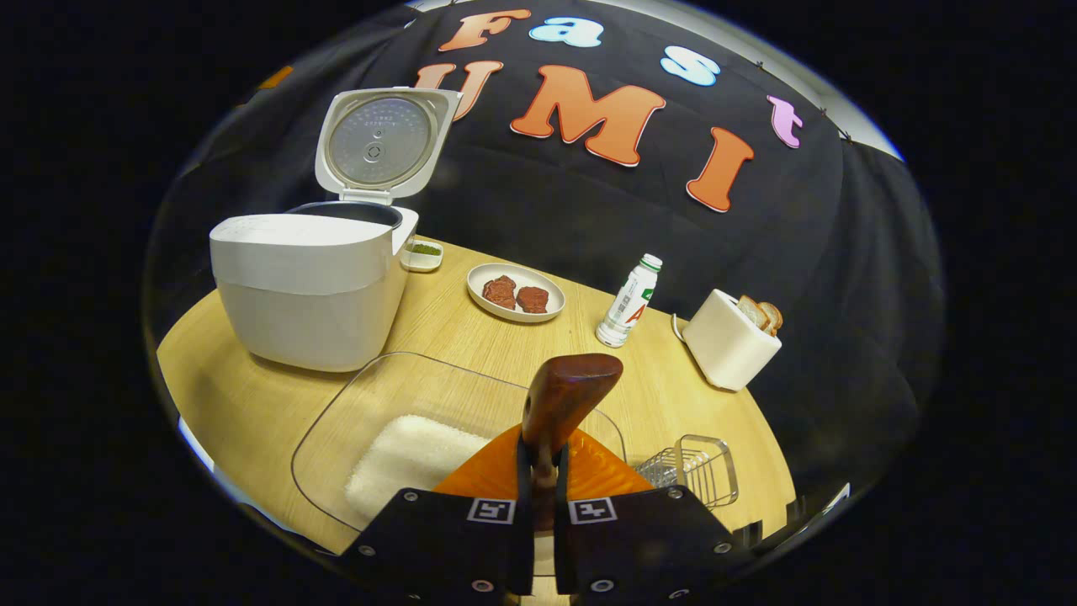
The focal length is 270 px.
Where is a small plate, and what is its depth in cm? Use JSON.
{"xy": [484, 272], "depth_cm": 58.2}
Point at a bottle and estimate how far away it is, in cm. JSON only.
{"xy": [633, 297], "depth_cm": 44.6}
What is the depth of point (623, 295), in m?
0.458
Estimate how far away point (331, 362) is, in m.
0.212
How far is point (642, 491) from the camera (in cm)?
6.7
